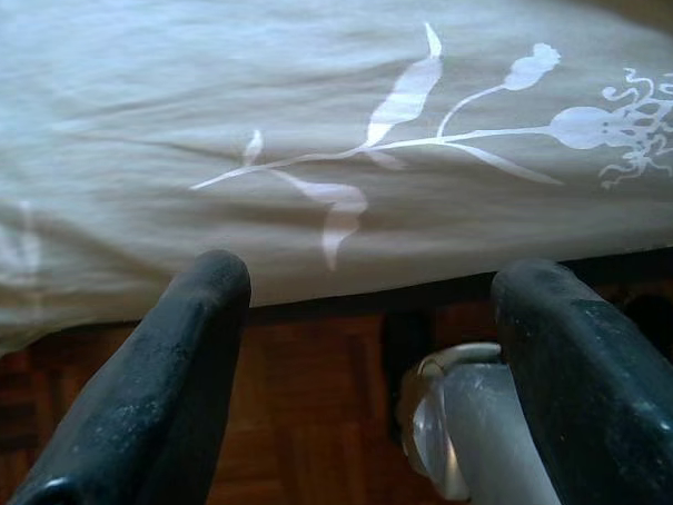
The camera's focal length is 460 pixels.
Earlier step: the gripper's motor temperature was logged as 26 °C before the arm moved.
Give me the range from the camera to the surface at (233, 49). Report lengths in cm.
Answer: Estimated at 23.8 cm.
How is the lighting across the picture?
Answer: The lighting is uneven, with the upper left fairly bright and the lower part dim.
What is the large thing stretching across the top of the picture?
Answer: It is a pale cloth, like a bed sheet, with a white plant design on it.
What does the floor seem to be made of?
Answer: The floor seems to be made of wood.
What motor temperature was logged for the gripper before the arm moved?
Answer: The logged motor temperature was 26 °C.
